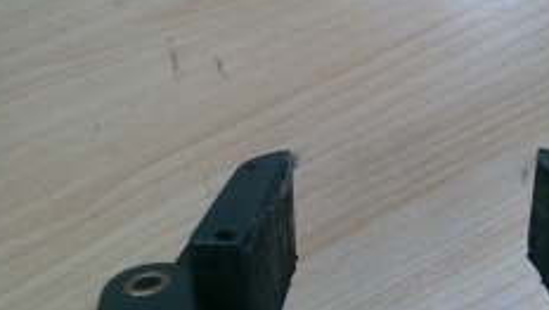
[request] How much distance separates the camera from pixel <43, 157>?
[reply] 25.5 centimeters or so.
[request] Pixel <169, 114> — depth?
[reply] Roughly 24.7 centimeters.
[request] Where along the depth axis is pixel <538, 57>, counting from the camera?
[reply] Approximately 19.9 centimeters.
